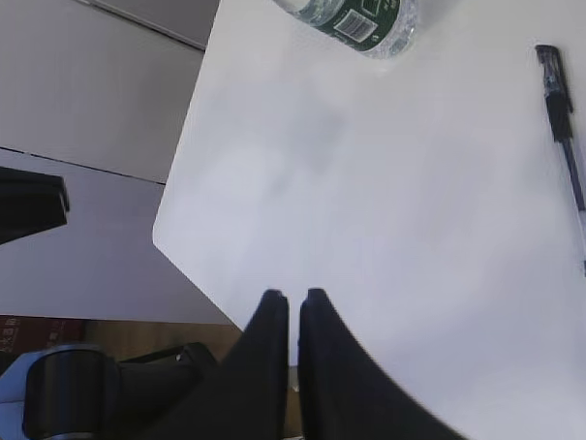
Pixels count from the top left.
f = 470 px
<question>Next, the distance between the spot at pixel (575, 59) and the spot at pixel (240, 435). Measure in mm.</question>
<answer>319 millimeters</answer>
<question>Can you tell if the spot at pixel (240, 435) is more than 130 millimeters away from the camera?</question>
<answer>No</answer>
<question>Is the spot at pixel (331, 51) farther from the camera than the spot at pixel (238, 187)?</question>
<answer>No</answer>
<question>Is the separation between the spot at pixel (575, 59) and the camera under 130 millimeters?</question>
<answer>No</answer>
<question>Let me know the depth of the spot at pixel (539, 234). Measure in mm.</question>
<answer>294 millimeters</answer>
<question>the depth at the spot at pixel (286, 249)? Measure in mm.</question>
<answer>501 millimeters</answer>
